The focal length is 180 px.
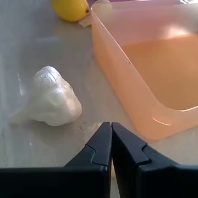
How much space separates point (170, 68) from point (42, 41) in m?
0.21

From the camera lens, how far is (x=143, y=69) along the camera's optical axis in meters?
0.27

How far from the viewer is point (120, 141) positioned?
0.08 m

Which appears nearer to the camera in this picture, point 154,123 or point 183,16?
point 154,123

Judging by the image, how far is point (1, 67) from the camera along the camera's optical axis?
0.790ft

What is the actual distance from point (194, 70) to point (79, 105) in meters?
0.20

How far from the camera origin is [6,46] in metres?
0.27

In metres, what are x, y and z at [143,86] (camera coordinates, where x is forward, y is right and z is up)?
(0.156, 0.039, 0.011)

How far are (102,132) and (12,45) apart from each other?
0.25 metres

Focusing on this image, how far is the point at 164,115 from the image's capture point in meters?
0.15

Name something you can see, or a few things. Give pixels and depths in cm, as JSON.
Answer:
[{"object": "garlic bulb", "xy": [49, 102], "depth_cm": 16.0}]

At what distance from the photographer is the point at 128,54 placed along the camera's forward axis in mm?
286

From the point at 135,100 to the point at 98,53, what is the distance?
0.10 metres

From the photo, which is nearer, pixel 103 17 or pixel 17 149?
pixel 17 149

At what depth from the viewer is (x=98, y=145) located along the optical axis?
2.90 inches

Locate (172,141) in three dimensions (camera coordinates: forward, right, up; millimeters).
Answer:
(198, 82, -46)

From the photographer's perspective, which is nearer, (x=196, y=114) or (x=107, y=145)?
(x=107, y=145)

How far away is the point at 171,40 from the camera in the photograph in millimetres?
325
